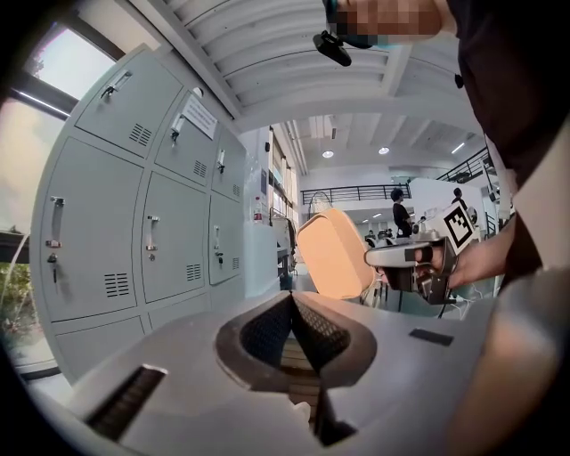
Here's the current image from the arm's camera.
Q1. How far back is the surface at (312, 134) relative to the surface at (175, 185), as seen by the camera? Use centimeters.
A1. About 367 cm further away.

Q2. Give the depth of the surface at (365, 193) relative to the camera. Use centimeters.
A2. Its depth is about 549 cm.

Q3. How far is the surface at (320, 166) from me, looking through this camera? Use centimeters.
A3. The depth is 575 cm.

Q4. Given 1000 cm, is the surface at (395, 171) nearer the camera than that?
A4. yes

Q5. How far would I have to move to get from the surface at (175, 185) to the surface at (340, 255) in a straight line? Use centimeters.
A5. roughly 59 cm

